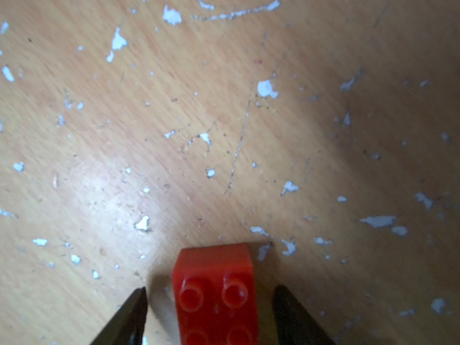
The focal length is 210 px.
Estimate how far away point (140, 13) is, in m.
0.089
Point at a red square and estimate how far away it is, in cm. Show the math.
Location: (214, 271)
Opposite edges: (176, 303), (255, 295)
Size in the image = sqrt((255 - 176)**2 + (303 - 295)**2) = 79 px
Real size ~ 3.0 cm
Depth = focal length * real size / size in the image = 210 * 3.0 / 79 = 8.0 cm
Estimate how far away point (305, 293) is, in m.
0.097
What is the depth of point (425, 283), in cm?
9.3
